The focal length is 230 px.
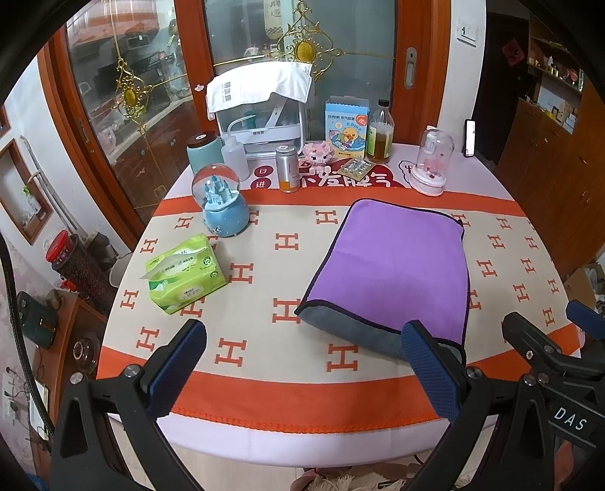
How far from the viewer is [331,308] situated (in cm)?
34.7

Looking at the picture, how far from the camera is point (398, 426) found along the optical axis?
0.801 feet

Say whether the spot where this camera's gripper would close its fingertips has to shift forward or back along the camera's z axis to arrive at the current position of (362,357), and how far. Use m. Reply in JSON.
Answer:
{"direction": "forward", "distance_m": 0.188}

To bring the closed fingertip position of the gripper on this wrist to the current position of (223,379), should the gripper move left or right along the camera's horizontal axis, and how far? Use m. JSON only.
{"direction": "left", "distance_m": 0.117}

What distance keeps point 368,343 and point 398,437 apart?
0.160m

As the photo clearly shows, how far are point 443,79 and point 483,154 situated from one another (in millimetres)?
2540

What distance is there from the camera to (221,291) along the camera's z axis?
40.1cm

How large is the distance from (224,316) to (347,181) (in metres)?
0.445

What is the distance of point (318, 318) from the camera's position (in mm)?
339

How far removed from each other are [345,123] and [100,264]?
1614 millimetres

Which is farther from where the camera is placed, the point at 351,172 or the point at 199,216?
the point at 351,172

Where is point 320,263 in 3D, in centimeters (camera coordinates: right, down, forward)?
(3.6, 1.5, 42.7)

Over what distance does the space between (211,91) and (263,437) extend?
2.522ft

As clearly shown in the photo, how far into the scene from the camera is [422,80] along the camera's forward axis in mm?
549

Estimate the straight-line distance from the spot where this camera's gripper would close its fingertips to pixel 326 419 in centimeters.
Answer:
23.7

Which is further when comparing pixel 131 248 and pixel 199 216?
pixel 131 248

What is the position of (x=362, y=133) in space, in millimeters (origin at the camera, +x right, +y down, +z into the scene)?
(177, -352, 588)

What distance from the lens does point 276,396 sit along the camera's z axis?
289 mm

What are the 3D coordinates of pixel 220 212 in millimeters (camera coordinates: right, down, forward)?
(-157, -86, 434)

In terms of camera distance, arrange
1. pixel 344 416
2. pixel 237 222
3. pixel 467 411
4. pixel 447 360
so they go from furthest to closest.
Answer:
1. pixel 237 222
2. pixel 344 416
3. pixel 447 360
4. pixel 467 411

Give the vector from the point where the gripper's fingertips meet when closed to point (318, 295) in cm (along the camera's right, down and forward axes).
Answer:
(2.9, 3.1, 25.2)

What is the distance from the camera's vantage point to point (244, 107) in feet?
1.826

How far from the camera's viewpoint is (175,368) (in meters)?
0.078

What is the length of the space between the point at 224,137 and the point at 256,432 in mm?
701

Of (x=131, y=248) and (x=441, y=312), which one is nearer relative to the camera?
(x=441, y=312)

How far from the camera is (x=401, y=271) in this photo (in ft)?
1.316

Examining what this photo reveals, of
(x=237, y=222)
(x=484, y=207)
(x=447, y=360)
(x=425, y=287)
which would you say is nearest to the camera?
(x=447, y=360)
